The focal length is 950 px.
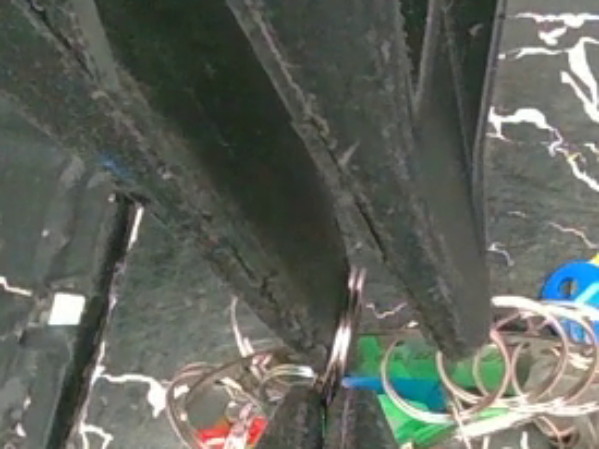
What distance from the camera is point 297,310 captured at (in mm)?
127

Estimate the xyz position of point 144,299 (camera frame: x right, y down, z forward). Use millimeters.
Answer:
(-47, 24, 295)

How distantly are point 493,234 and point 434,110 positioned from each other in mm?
174

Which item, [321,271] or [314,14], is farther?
[321,271]

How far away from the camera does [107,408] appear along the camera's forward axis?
11.30 inches

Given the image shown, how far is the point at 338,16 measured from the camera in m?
0.092

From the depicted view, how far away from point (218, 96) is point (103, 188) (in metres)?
0.204

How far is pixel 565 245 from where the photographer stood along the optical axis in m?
0.274

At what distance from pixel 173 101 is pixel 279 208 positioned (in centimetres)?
2.4

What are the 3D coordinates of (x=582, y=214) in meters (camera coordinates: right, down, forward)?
(0.084, -0.003, 0.276)

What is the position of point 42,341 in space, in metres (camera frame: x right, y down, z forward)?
(-0.079, 0.037, 0.299)

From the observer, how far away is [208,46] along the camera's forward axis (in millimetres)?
112

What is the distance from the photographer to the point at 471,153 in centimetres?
12.3

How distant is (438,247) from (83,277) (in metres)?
0.210

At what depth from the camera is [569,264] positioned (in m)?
0.267

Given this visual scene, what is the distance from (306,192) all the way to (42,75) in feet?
0.137

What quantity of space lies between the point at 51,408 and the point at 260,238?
0.637ft

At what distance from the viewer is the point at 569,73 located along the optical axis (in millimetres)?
290

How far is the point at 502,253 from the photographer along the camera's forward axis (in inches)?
10.91
